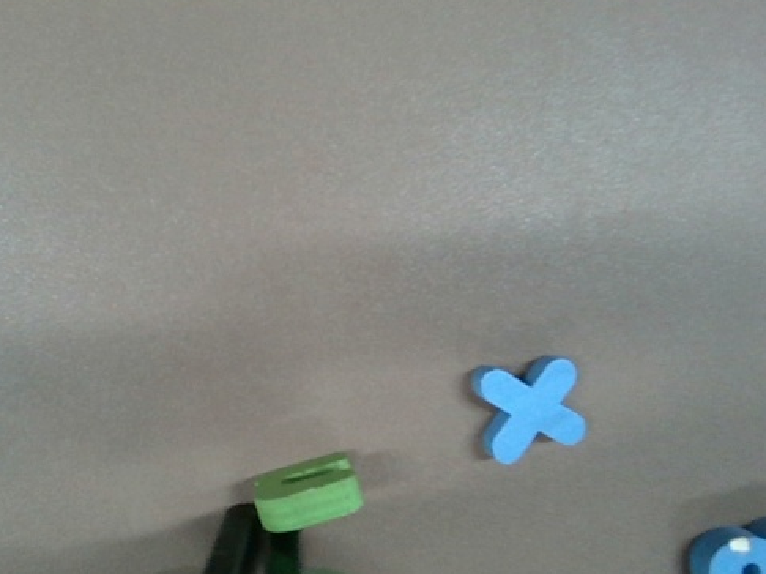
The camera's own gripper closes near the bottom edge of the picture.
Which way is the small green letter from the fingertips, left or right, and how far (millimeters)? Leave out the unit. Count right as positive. 13
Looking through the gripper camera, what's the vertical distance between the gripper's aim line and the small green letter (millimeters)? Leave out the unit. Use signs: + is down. -29
